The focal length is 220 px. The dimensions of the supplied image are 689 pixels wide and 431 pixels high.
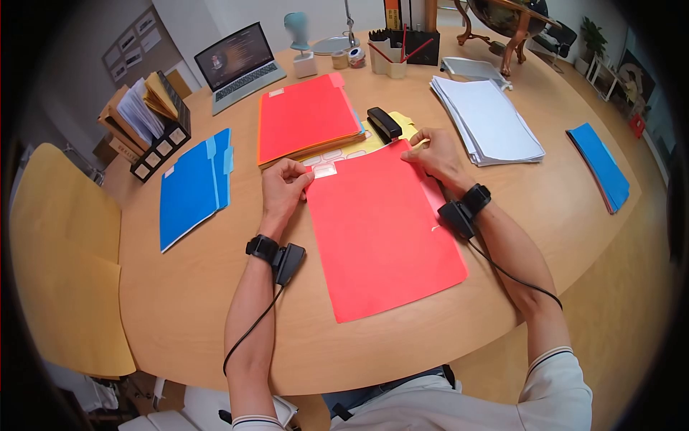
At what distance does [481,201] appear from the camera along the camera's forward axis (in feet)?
0.958

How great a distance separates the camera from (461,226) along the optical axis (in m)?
0.328

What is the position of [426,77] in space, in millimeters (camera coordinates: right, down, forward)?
(240, -406, 544)

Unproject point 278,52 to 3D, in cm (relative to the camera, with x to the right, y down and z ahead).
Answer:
(-29.1, -68.0, 72.5)

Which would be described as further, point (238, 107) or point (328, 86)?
point (238, 107)

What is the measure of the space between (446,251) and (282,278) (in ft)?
0.881

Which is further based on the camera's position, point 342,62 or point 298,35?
point 342,62

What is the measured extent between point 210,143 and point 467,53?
1023mm

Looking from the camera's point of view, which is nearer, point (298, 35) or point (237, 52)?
point (298, 35)

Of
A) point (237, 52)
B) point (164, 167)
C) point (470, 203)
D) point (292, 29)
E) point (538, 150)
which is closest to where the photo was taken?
point (470, 203)

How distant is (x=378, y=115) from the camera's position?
0.443 metres

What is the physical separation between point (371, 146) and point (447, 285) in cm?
30.6

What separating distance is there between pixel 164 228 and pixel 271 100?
45.9cm

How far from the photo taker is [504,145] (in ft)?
1.229

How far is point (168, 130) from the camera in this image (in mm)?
528

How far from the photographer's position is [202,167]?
51.1 centimetres

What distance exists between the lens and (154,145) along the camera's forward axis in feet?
1.683

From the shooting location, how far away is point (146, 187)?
53.2cm

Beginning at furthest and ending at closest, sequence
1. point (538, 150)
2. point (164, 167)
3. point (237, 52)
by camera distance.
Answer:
point (237, 52) → point (164, 167) → point (538, 150)

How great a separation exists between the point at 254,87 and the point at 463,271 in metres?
0.817

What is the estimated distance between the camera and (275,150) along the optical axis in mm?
449

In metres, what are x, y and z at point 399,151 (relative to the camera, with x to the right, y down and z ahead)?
(0.105, -0.123, 0.426)

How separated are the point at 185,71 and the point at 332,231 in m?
2.302
